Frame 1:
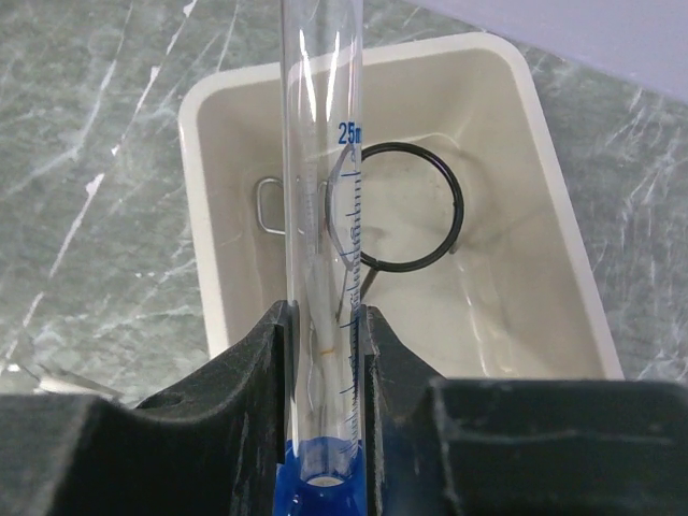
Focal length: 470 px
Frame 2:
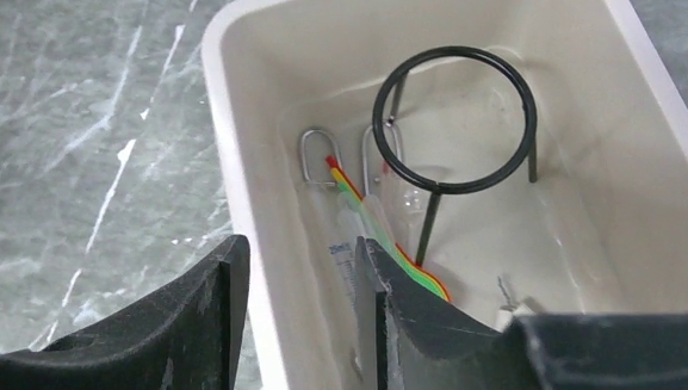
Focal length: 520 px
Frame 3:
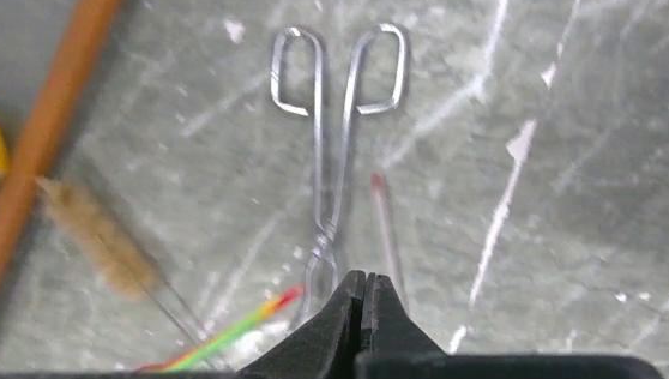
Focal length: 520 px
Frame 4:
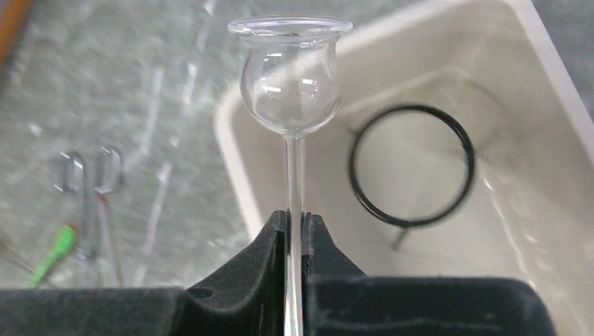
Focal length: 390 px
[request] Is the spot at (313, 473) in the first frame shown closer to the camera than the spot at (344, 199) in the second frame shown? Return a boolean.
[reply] True
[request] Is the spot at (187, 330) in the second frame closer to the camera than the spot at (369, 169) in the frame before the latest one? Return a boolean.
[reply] True
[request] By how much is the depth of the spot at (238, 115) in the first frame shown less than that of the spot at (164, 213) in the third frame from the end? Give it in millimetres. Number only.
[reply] 109
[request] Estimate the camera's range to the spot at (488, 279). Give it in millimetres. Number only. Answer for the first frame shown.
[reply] 387
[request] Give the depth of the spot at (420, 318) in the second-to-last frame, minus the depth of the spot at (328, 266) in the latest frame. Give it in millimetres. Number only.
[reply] 185
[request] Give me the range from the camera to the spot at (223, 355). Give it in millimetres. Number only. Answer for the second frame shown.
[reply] 119
